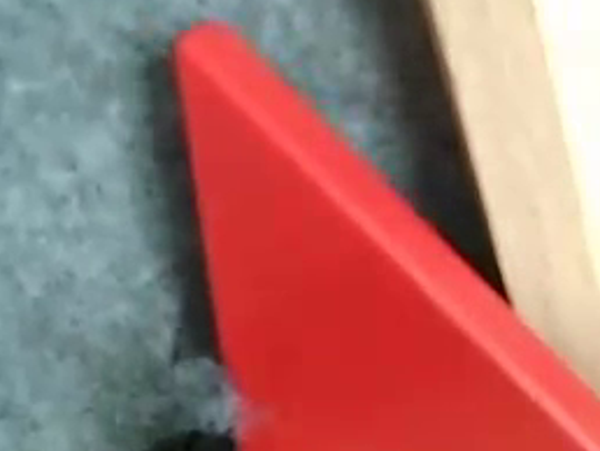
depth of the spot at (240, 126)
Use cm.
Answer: 9.6 centimeters
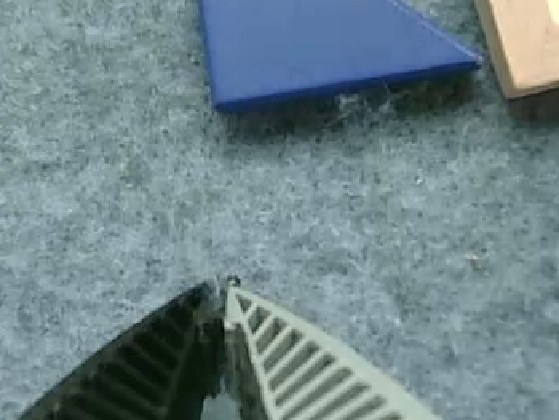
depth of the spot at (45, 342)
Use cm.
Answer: 13.7 centimeters
